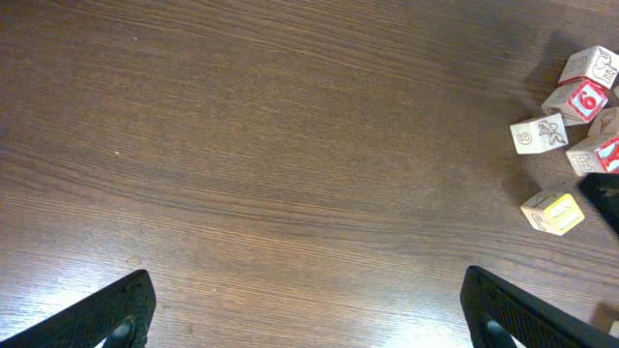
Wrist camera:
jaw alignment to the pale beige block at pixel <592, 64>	Right by 26 centimeters / up by 4 centimeters
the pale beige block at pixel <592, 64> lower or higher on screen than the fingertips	Higher
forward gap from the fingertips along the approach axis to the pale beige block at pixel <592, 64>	23 centimeters
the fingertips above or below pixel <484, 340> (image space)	Above
